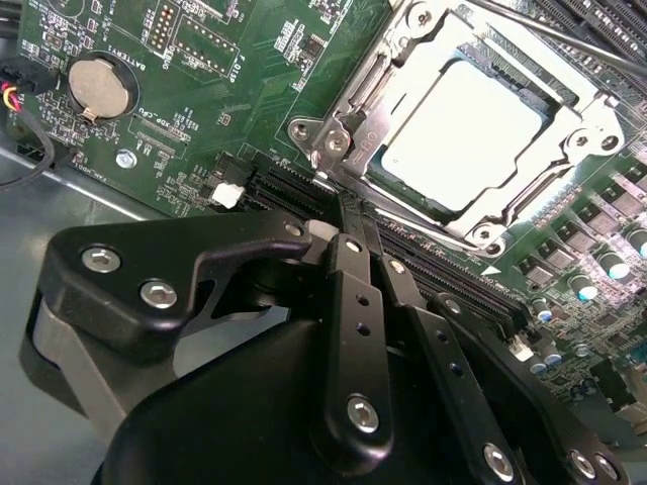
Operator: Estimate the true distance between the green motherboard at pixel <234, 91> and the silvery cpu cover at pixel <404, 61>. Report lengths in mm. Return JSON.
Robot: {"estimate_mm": 58}
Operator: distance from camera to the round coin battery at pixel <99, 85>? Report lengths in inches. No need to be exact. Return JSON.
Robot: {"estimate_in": 5}
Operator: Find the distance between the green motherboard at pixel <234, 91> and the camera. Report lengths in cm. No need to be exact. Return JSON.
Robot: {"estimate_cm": 14}
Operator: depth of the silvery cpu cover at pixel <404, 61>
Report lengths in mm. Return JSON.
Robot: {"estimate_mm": 125}
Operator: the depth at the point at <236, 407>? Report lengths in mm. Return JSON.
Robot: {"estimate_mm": 62}
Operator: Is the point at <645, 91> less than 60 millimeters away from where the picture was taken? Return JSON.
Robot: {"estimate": false}
